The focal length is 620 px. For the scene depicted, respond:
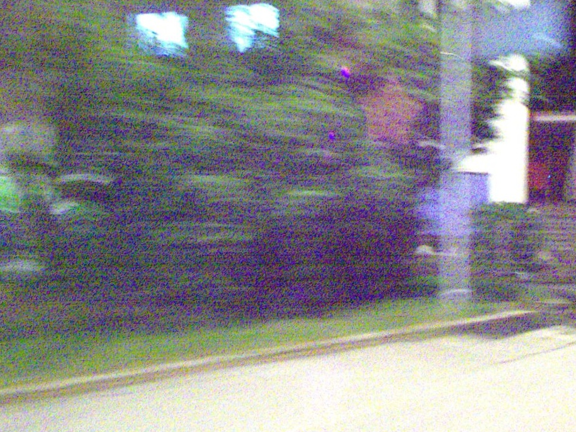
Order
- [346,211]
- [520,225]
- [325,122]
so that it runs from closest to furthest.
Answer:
[325,122], [346,211], [520,225]

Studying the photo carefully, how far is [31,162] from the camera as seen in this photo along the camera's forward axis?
6.32m

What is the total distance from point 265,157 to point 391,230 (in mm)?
2806

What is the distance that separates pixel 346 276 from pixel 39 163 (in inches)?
145

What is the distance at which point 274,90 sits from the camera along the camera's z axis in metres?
7.27

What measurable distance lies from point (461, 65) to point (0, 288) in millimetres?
6310

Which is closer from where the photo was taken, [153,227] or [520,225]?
[153,227]

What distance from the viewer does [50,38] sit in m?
6.33

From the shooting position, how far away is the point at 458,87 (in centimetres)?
741

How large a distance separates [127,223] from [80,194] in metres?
0.73

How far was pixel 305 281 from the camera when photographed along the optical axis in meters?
7.90

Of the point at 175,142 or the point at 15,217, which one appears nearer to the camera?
the point at 175,142

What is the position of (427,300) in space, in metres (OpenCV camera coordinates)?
(1.71, 0.99, 7.60)

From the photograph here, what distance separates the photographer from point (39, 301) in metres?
7.39

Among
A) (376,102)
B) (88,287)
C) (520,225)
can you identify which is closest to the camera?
(88,287)

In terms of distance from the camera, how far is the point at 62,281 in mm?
7646

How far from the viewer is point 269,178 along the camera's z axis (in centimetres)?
682

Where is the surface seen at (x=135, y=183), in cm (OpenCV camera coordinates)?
(-156, -32, 645)

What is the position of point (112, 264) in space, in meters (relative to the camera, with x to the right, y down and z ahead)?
(-1.79, 0.47, 6.48)

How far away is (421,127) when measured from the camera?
7979 mm

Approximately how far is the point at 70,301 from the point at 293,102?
3.27 metres

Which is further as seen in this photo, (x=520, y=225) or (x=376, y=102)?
(x=520, y=225)

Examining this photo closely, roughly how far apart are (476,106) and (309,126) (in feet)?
9.99
